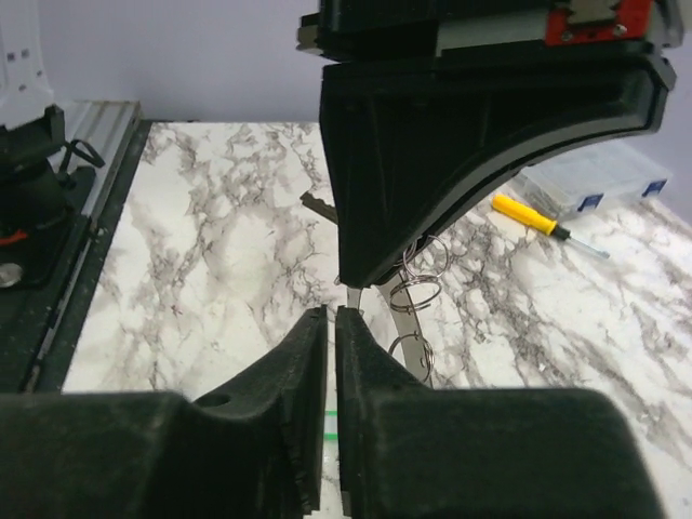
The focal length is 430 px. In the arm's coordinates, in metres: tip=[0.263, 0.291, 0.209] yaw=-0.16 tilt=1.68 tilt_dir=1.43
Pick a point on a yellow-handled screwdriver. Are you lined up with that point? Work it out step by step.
Yellow-handled screwdriver: at (528, 217)
Going straight down, the gripper lands at: (308, 504)
Error right in the picture ≈ 0.245 m
Error up in the picture ≈ 0.321 m
Picture right, in the arm's axes = (cos(yaw), sin(yaw)) = (cos(-0.16), sin(-0.16)) = (0.987, -0.159)
Picture up, in the arm's axes = (-sin(yaw), cos(yaw)) = (0.159, 0.987)
Move = error right × picture right + error up × picture up = 0.245 × (0.987, -0.159) + 0.321 × (0.159, 0.987) = (0.293, 0.278) m
New position = tip + move = (0.263, 0.291) + (0.293, 0.278) = (0.556, 0.569) m
Distance to move = √(0.293² + 0.278²) = 0.404 m
Lined up (within 0.02 m)? 0.404 ≥ 0.02, so no
